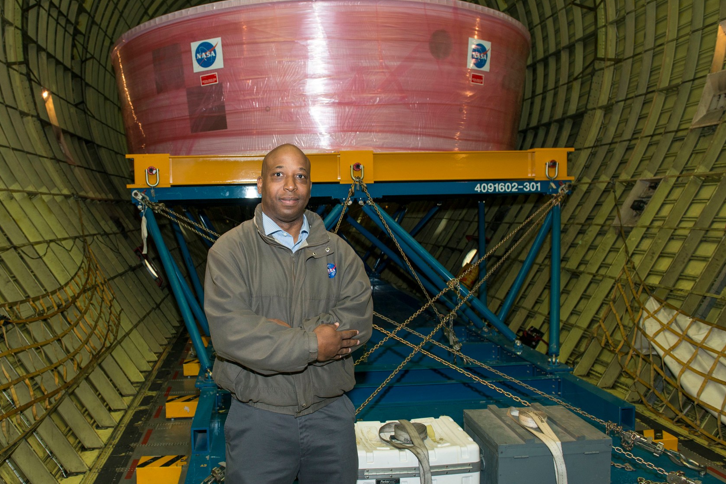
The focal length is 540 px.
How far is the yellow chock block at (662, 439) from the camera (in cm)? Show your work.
Edge pixels: (642, 430), (677, 450)
Real span: about 34.1 cm
Span in the image = sqrt((677 - 642)^2 + (450 - 430)^2) = 40 px
Distance = focal length * real span / span in the image = 540 * 34.1 / 40 = 460.4 cm
